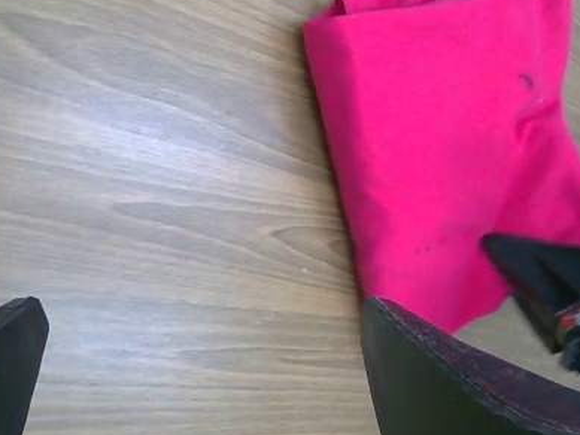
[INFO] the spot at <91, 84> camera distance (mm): 260
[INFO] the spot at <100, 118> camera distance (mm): 264
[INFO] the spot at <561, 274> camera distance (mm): 393
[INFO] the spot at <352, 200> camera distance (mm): 345
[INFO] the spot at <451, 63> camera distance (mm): 359
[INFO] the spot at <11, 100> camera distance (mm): 238
